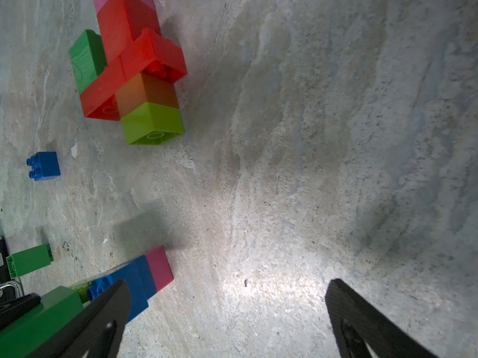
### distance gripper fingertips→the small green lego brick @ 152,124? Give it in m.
0.108 metres

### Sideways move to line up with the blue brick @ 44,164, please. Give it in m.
Left by 0.239 metres

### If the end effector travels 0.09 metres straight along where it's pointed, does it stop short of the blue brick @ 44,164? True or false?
True

